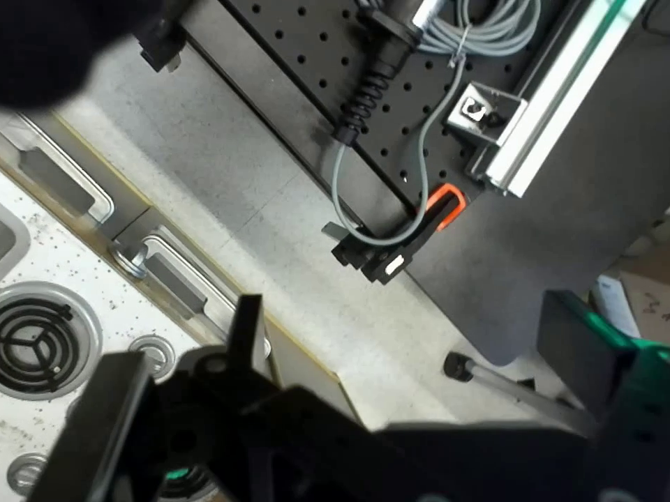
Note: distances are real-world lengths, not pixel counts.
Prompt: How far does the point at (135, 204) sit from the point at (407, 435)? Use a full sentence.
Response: Measured in 3D, the distance from the point at (407, 435) to the point at (135, 204) is 895 mm.

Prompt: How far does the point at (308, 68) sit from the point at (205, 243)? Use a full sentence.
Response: Measured in 3D, the distance from the point at (205, 243) to the point at (308, 68) is 774 mm.

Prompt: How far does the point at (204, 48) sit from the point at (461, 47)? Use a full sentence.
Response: Measured in 3D, the distance from the point at (461, 47) to the point at (204, 48) is 206 mm.

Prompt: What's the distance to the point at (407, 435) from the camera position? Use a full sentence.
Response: The camera is separated from the point at (407, 435) by 95 mm.

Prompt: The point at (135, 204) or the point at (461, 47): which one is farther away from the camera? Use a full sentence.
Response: Of the point at (135, 204) and the point at (461, 47), the camera is farther from the point at (135, 204).

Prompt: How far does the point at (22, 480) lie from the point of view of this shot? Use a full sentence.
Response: The point at (22, 480) has a depth from the camera of 565 mm.

